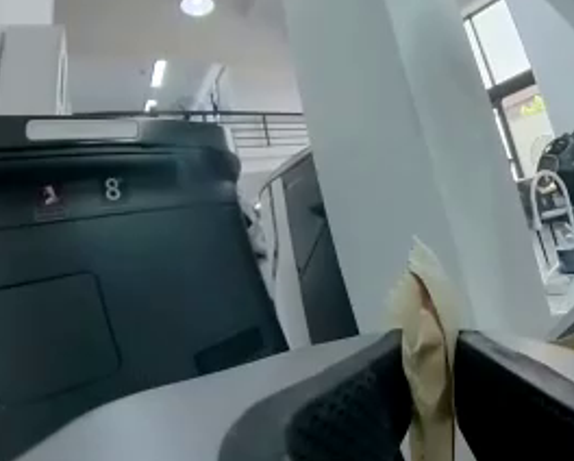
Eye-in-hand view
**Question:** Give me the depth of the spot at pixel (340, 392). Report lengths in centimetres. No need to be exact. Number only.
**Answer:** 8

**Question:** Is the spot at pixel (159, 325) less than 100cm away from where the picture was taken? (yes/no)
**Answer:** yes

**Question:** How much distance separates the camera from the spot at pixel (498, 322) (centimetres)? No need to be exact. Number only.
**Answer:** 34

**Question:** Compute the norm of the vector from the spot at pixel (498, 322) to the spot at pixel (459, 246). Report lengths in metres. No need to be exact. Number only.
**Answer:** 0.12

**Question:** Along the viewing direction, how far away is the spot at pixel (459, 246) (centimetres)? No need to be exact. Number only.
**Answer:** 33

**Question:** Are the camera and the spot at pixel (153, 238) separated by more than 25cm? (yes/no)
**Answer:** yes

